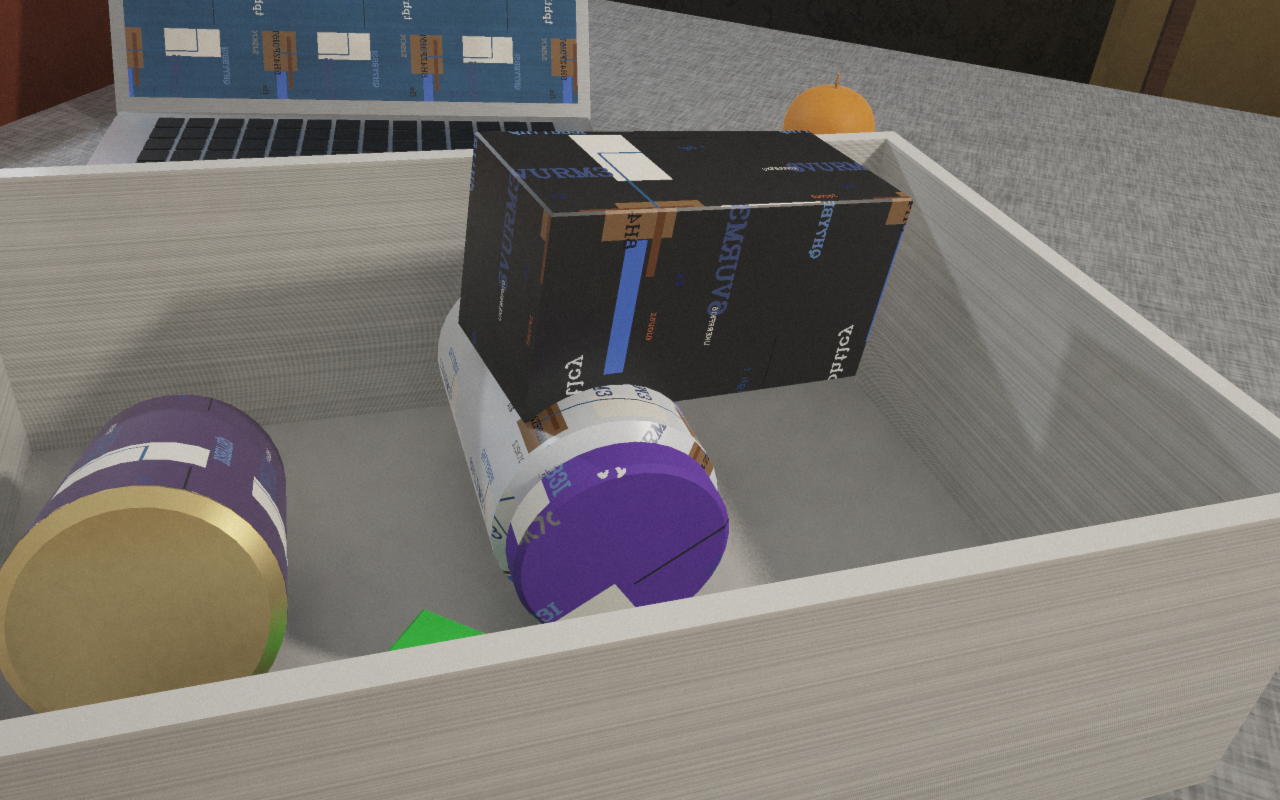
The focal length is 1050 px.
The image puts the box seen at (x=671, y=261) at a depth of thirteen inches.
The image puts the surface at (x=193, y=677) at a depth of ten inches.
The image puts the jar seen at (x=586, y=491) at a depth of twelve inches.
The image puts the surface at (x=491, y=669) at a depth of eight inches.
